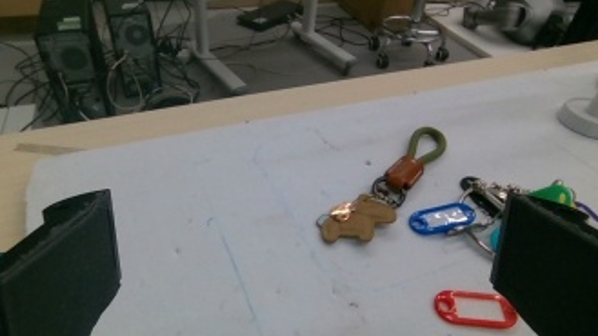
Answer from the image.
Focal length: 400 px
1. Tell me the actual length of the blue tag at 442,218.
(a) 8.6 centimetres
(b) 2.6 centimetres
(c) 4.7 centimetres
c
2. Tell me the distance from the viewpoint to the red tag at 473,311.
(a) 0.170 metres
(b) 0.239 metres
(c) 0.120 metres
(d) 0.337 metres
b
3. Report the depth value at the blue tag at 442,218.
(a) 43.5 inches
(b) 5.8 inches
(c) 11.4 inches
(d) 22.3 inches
c
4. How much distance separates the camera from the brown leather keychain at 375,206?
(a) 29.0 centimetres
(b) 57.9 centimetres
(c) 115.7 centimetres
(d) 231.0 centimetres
a
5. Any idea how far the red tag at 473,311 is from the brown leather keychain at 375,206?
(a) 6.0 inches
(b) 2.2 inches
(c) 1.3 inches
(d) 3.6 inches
d
